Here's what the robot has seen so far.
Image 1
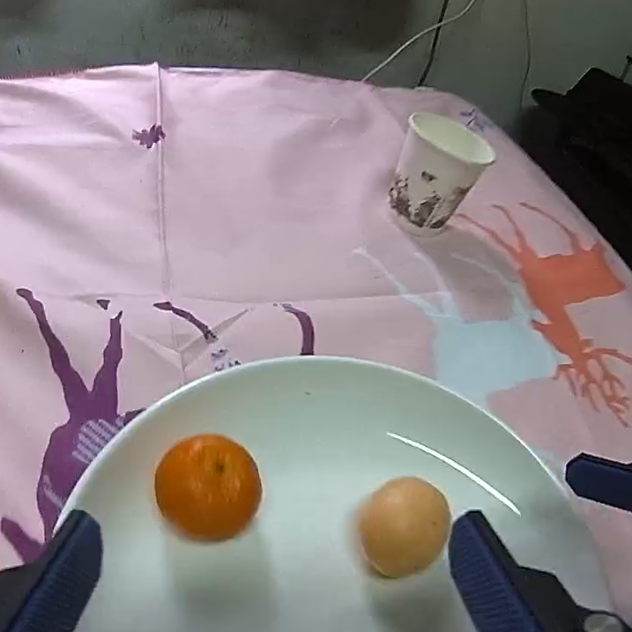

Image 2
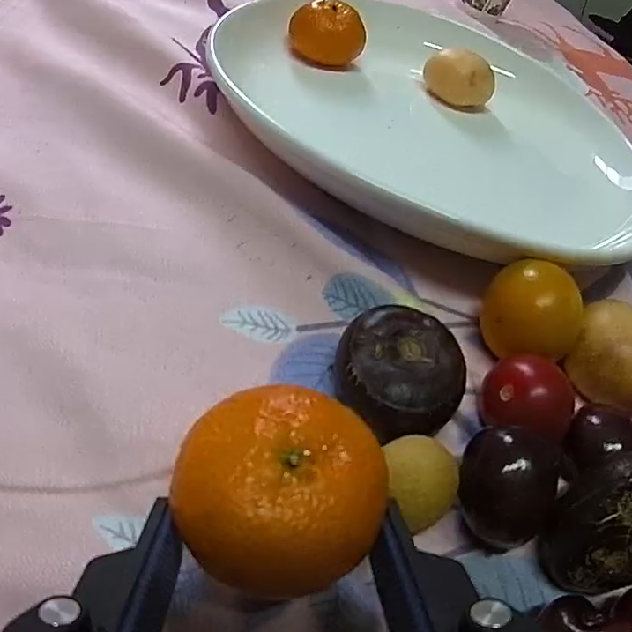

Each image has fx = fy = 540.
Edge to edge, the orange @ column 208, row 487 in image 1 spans 4.5 cm.
